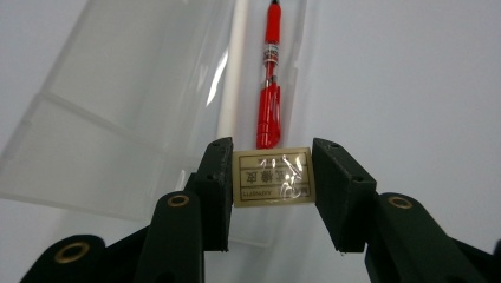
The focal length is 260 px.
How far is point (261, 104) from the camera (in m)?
0.18
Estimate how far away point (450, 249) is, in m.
0.05
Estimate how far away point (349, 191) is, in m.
0.07
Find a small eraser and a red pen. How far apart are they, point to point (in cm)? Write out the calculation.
Small eraser: pixel (273, 182), depth: about 9.5 cm
Red pen: pixel (268, 118), depth: about 17.3 cm
Offset in the image plane: about 3.1 cm
Depth offset = 17.3 - 9.5 = 7.8 cm
Total distance = sqrt(offset in the image plane^2 + depth offset^2) = sqrt(3.1^2 + 7.8^2) = 8.4 cm
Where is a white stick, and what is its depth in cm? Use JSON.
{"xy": [227, 123], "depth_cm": 17.2}
